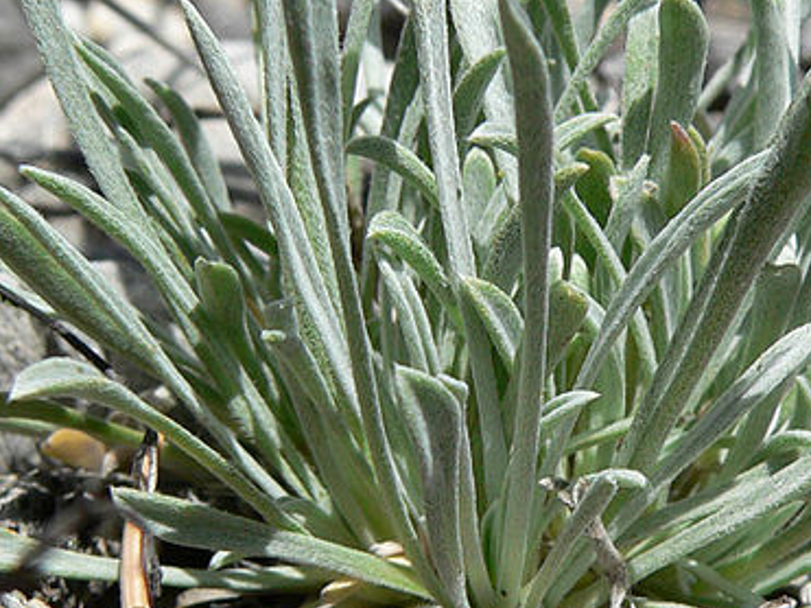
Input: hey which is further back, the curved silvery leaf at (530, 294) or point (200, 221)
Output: point (200, 221)
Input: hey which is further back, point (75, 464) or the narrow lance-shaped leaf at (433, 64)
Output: point (75, 464)
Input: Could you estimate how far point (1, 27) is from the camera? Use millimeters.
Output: 315
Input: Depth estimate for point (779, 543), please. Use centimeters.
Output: 19.4
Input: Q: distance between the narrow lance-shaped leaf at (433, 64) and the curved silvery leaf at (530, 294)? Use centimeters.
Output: 2.2
